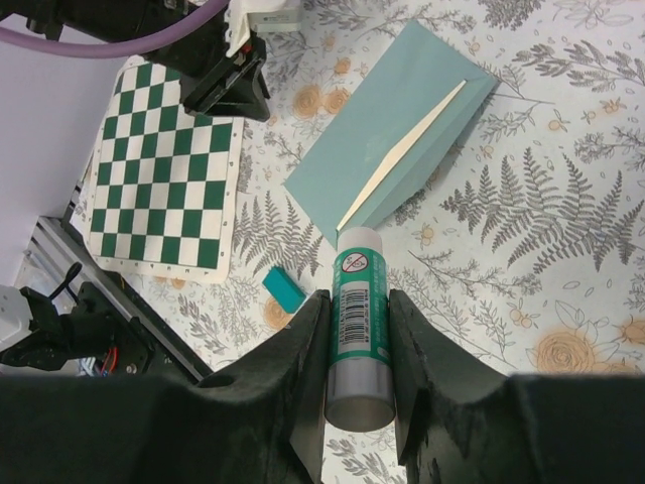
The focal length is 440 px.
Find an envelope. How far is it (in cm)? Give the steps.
Pixel: (419, 71)
Opposite edges: (319, 228), (456, 51)
Apparent span = sqrt((456 - 319)^2 + (228 - 51)^2) = 224 px
Actual span ≈ 21.9 cm
Distance from the camera = focal length * actual span / apparent span = 440 * 21.9 / 224 = 43.0 cm
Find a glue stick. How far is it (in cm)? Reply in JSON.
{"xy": [360, 388], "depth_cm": 11.0}
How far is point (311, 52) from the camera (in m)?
0.495
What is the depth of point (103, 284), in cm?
65.1
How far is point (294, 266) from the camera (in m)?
0.478
